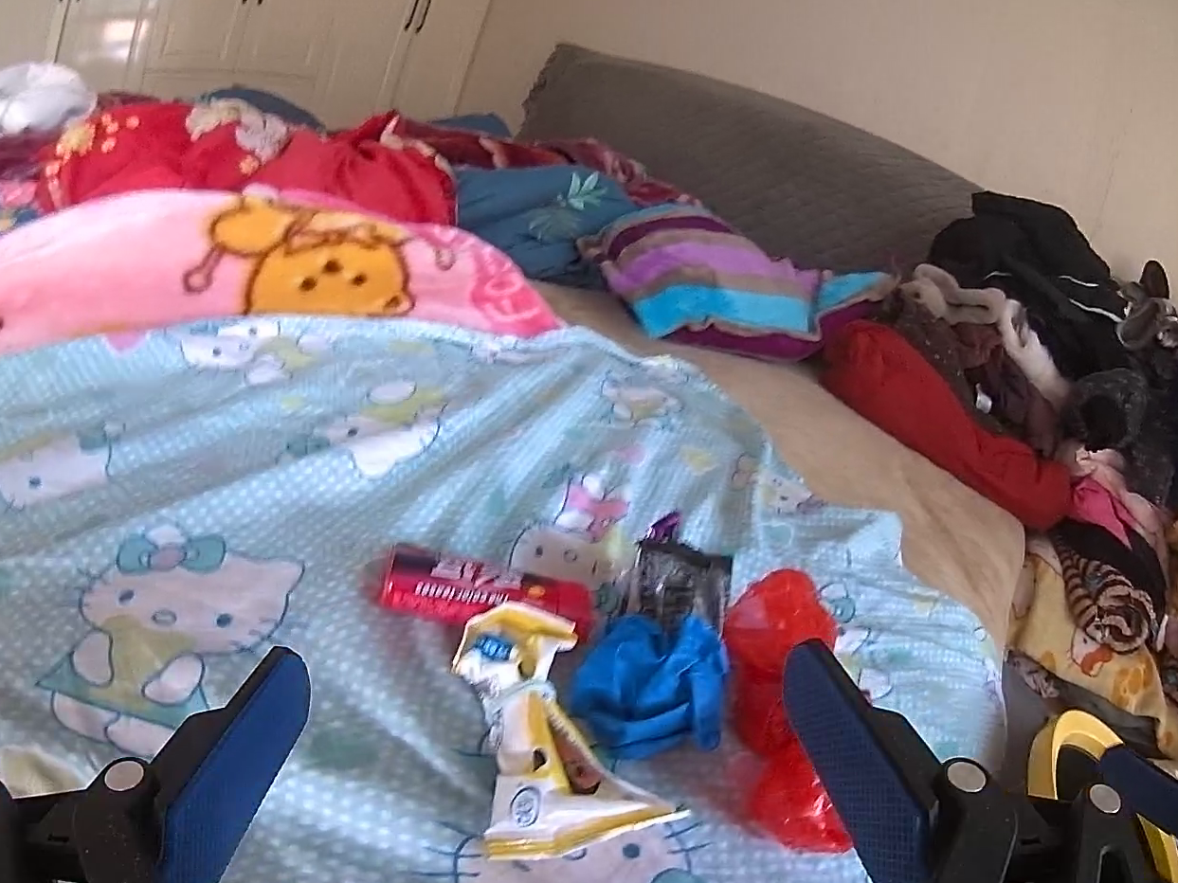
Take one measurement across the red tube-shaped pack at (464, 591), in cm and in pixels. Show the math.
Physical span: about 9.1 cm
Opposite edges: (384, 574), (591, 620)
Apparent span = sqrt((591 - 384)^2 + (620 - 574)^2) = 212 px
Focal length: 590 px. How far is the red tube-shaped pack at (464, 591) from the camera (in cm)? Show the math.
Depth = focal length * physical span / apparent span = 590 * 9.1 / 212 = 25.3 cm
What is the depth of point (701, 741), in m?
0.211
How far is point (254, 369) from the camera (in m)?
0.366
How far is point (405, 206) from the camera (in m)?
0.631
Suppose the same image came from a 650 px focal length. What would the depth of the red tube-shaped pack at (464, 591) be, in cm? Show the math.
Depth = focal length * physical span / apparent span = 650 * 9.1 / 212 = 27.9 cm
